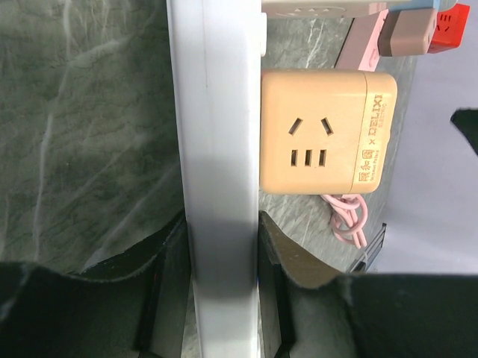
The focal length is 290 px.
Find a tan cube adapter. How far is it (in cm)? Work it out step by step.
Location: (326, 121)
Endpoints: (327, 193), (329, 70)
Apparent size = √((329 − 327)² + (193 − 70)²) = 123 px
Real size ≈ 5.5 cm
Depth = focal length × real size ÷ apparent size = 290 × 5.5 ÷ 123 = 13.0 cm
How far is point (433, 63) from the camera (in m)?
0.62
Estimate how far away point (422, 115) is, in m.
0.65
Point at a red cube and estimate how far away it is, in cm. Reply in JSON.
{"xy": [452, 20], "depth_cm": 44.4}
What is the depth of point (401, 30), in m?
0.29
